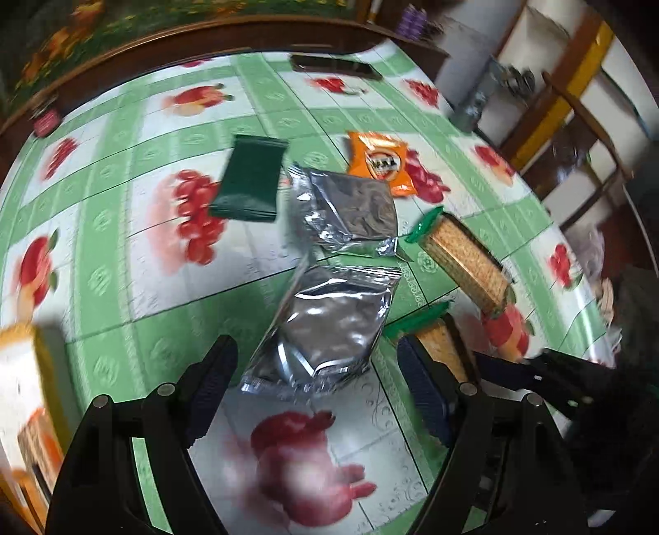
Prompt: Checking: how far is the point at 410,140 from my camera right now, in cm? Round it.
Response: 27 centimetres

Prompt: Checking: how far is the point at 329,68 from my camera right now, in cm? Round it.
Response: 32 centimetres

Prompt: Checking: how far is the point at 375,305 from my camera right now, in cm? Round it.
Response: 14 centimetres

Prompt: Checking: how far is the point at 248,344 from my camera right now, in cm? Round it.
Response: 14 centimetres

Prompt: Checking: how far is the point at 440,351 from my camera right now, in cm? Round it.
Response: 14 centimetres

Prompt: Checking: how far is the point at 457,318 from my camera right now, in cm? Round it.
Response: 17 centimetres

